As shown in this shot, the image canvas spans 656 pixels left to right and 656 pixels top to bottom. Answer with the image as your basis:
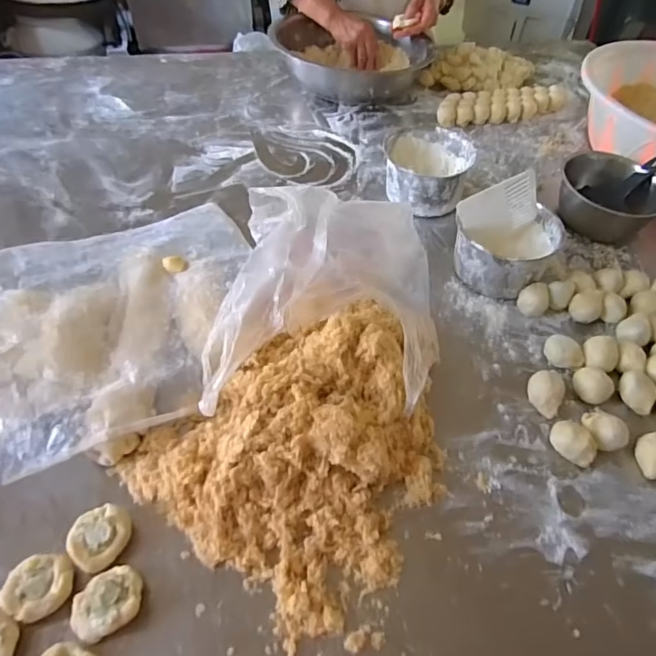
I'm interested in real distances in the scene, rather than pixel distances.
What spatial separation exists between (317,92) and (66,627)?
0.965 meters

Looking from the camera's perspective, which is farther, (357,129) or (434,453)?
(357,129)

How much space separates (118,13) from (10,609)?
7.835ft

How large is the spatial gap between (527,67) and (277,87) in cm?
61.0

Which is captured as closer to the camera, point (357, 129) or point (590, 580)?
point (590, 580)

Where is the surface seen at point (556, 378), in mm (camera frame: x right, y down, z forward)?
(271, 57, 564)

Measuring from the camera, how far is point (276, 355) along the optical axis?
600 millimetres

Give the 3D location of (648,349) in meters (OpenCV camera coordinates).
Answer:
(0.436, 0.027, 0.629)

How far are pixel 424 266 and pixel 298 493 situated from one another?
34.1cm

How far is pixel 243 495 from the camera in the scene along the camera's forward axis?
502 millimetres

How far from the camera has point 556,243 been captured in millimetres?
669

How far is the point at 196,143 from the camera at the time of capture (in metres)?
0.931

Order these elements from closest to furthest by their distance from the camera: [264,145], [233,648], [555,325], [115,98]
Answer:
[233,648], [555,325], [264,145], [115,98]

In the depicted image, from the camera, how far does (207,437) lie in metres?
0.543

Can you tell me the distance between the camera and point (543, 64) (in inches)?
47.67

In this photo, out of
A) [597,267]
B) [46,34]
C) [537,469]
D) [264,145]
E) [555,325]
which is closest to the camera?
[537,469]

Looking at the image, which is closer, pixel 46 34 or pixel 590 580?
pixel 590 580

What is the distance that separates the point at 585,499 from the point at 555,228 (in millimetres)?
369

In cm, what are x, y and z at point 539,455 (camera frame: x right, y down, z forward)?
(24.3, 14.2, 55.4)

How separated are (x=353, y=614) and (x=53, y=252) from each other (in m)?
0.584

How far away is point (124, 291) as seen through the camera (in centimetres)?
66.0

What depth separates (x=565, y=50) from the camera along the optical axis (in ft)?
4.148

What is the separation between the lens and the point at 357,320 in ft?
1.920
